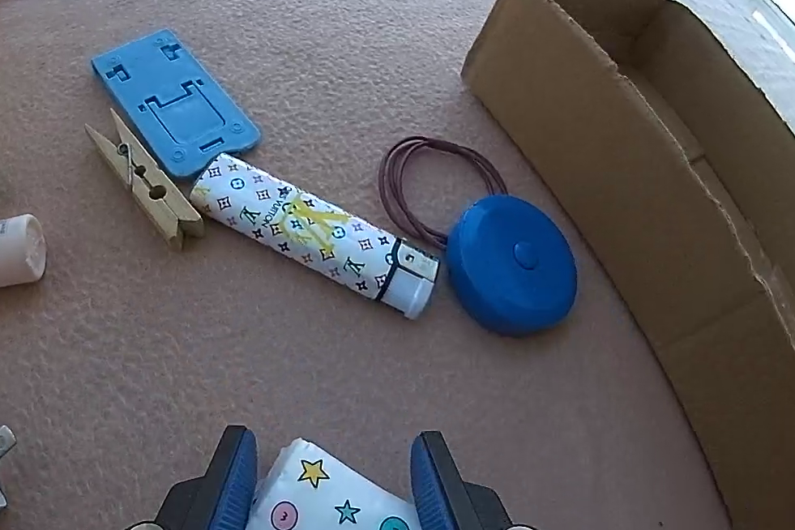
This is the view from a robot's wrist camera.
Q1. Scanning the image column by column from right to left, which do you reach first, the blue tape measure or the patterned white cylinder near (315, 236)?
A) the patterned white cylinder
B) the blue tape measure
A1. B) the blue tape measure

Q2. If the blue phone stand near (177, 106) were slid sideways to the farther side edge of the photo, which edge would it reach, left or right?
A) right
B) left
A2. A) right

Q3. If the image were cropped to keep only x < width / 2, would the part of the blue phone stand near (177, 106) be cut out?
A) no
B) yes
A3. A) no

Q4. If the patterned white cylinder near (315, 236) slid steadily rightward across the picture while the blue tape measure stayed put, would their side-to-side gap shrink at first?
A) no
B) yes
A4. B) yes

